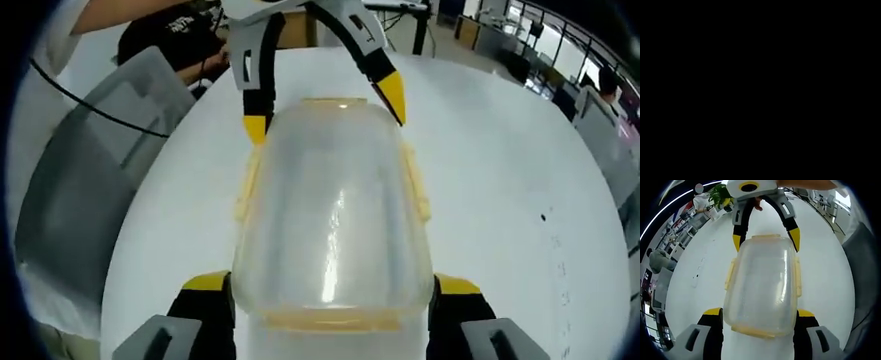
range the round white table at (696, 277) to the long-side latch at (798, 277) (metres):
0.372
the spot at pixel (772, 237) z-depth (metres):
0.141
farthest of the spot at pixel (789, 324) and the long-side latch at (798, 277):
long-side latch at (798, 277)
